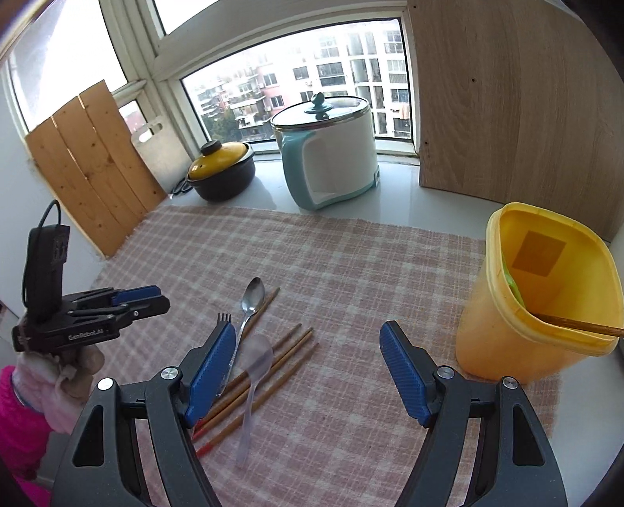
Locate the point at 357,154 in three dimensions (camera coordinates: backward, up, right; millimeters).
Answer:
(-352, 154, 71)

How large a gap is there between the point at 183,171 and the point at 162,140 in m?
0.128

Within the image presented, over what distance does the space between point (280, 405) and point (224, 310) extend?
15.3 centimetres

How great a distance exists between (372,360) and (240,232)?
305mm

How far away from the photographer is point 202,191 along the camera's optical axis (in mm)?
481

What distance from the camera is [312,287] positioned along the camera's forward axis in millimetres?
307

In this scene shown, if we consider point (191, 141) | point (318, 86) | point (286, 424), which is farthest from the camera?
point (191, 141)

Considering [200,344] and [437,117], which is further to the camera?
[437,117]

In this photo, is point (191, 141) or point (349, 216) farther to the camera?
point (191, 141)

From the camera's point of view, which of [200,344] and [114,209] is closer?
[200,344]

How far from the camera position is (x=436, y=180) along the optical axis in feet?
1.230

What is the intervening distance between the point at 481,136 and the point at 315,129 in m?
0.266

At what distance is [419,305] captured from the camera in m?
0.256

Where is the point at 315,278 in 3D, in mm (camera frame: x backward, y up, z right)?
(-315, -32, 5)

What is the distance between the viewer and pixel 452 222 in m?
0.328

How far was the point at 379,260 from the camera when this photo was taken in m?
0.309

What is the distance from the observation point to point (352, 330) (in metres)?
0.257

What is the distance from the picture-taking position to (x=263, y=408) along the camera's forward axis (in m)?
0.215

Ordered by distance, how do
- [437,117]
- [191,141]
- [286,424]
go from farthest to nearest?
1. [191,141]
2. [437,117]
3. [286,424]

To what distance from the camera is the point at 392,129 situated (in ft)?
1.554

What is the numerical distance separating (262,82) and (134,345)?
63.7 centimetres

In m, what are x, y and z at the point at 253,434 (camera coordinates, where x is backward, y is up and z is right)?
(-0.196, -0.189, -0.060)

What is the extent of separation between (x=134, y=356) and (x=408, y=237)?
46.2 centimetres
